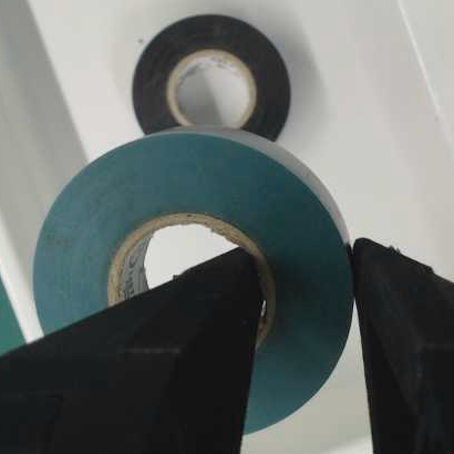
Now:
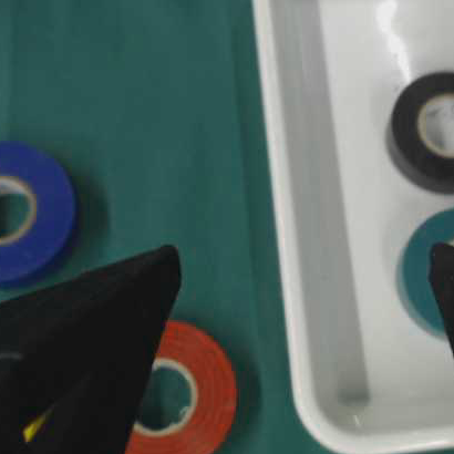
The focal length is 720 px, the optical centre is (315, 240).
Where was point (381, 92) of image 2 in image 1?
[121, 54]
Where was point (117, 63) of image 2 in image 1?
out of view
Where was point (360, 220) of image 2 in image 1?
hidden
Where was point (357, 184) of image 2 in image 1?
hidden
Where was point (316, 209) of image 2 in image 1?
hidden
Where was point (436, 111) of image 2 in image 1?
[194, 67]
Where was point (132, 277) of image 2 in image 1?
on the gripper
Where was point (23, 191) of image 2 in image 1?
out of view
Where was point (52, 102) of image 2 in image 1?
out of view
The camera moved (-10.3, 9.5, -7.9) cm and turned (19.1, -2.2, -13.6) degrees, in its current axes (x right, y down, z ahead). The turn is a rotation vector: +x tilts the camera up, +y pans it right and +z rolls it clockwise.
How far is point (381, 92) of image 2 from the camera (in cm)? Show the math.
Match in image 1: (121, 54)
Lens distortion: small
With the camera's turn undone = (121, 54) rotated by (-19.1, 2.2, 13.6) degrees = (176, 261)
Shift in x = 176 - 381 = -205 px
Pixels from centre = 176 - 315 = -139 px
Depth = (focal length · move right - pixels from centre · move ahead) / shift = (720 · (-10.3) - (-139) · (-7.9)) / (-205) = (-7416 - 1098.1) / (-205) = -8514.1 / (-205) = 41.5 cm
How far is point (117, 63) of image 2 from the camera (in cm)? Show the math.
Match in image 1: out of view, so can't triangulate
Depth ≈ 40.6 cm
